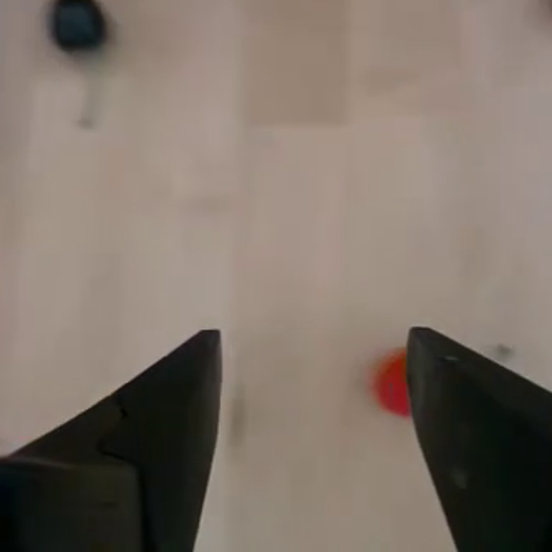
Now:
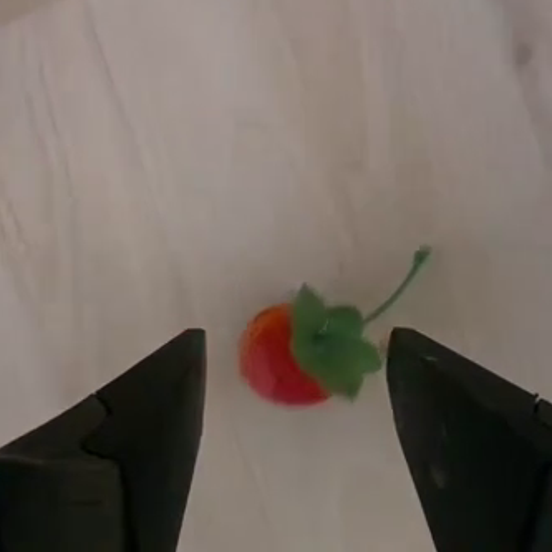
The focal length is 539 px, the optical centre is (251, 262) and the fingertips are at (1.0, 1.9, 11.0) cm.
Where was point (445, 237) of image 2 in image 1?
[522, 342]
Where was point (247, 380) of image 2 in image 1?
[376, 395]
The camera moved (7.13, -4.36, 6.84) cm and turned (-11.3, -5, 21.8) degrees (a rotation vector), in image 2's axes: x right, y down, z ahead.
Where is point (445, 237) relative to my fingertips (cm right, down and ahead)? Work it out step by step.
In image 1: (522, 342)
Lens distortion: small
With the camera's turn undone = (522, 342) rotated by (11.3, 5, -21.8) degrees = (576, 117)
Shift in x = 576 − 445 = 131 px
Pixels from centre = 576 − 251 = 325 px
Depth = (focal length × move right − pixels from centre × move ahead) / shift = (539 × 7.13 − 325 × 6.84) / 131 = (3843.07 − 2223) / 131 = 1620.07 / 131 = 12.4 cm
Right of the camera = (x − centre x) × depth / focal length = (445 − 251) × 12.4 / 539 = 4.5 cm
Down from the camera = (y − centre y) × depth / focal length = (237 − 262) × 12.4 / 539 = -0.6 cm
From the fingertips = (right, down, depth) − fingertips = (4.5, -0.6, 12.4) − (1.0, 1.9, 11.0) = (3.5, -2.5, 1.4) cm
Would the fingertips close on that exact spot? no
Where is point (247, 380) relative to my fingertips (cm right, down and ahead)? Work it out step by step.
In image 1: (376, 395)
Lens distortion: small
With the camera's turn undone = (376, 395) rotated by (11.3, 5, -21.8) degrees = (444, 226)
Shift in x = 444 − 247 = 197 px
Pixels from centre = 444 − 251 = 193 px
Depth = (focal length × move right − pixels from centre × move ahead) / shift = (539 × 7.13 − 193 × 6.84) / 197 = (3843.07 − 1320.12) / 197 = 2522.95 / 197 = 12.8 cm
Right of the camera = (x − centre x) × depth / focal length = (247 − 251) × 12.8 / 539 = -0.1 cm
Down from the camera = (y − centre y) × depth / focal length = (380 − 262) × 12.8 / 539 = 2.8 cm
From the fingertips = (right, down, depth) − fingertips = (-0.1, 2.8, 12.8) − (1.0, 1.9, 11.0) = (-1.1, 0.9, 1.8) cm
Would the fingertips close on that exact spot? maybe
